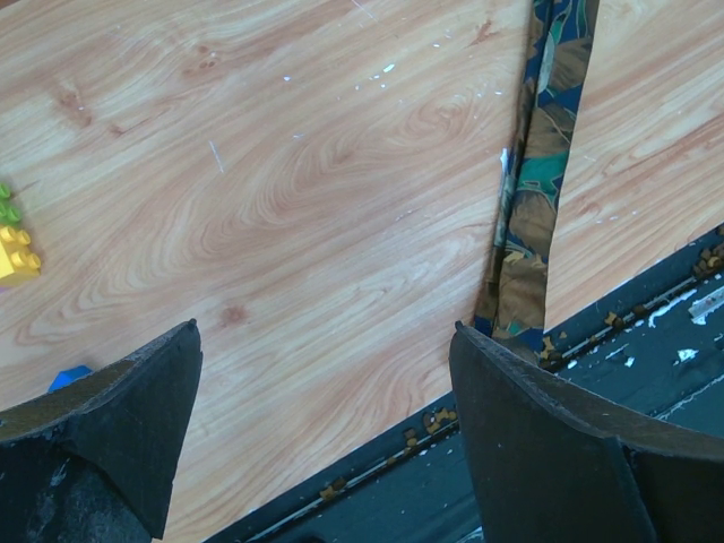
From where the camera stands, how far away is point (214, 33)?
320 millimetres

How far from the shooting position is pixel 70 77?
303 millimetres

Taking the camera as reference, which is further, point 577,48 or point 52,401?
point 577,48

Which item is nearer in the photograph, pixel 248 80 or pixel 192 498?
pixel 192 498

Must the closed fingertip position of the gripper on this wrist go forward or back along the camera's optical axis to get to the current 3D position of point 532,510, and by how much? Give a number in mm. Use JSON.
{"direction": "back", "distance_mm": 57}

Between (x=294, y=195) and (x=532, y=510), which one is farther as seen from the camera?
(x=294, y=195)

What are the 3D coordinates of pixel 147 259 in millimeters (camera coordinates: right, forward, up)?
(-138, 305, 8)

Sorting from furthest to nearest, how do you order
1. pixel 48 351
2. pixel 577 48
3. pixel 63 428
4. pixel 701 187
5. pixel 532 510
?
pixel 701 187, pixel 577 48, pixel 48 351, pixel 532 510, pixel 63 428

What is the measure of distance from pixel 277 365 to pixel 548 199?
211mm

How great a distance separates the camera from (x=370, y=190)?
0.331 metres

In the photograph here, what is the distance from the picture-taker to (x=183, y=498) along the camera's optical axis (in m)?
0.299

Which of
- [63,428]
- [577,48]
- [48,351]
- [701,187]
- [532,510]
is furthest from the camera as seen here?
[701,187]

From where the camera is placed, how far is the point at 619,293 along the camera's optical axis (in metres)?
0.365

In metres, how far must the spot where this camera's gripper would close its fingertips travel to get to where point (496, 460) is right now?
0.061

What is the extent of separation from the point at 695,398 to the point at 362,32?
0.344m

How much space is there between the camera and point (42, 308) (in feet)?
0.959

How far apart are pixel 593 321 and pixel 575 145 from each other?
0.126 m

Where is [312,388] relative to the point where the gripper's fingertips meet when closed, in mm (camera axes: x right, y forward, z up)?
(-21, 168, -58)

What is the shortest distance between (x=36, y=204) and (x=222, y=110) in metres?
0.132

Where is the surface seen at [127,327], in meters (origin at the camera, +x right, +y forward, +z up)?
(-0.149, 0.300, -0.036)

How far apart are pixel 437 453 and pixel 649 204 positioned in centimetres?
23.3

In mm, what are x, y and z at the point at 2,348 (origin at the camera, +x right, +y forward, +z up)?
(-224, 287, -48)

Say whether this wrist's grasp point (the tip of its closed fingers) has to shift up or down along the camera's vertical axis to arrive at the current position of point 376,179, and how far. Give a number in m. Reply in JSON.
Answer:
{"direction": "up", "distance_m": 0.081}

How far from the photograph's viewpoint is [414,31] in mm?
342

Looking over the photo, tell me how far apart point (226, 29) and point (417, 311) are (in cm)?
22.8

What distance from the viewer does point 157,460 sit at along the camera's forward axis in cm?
10.6

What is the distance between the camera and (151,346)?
11.5 cm
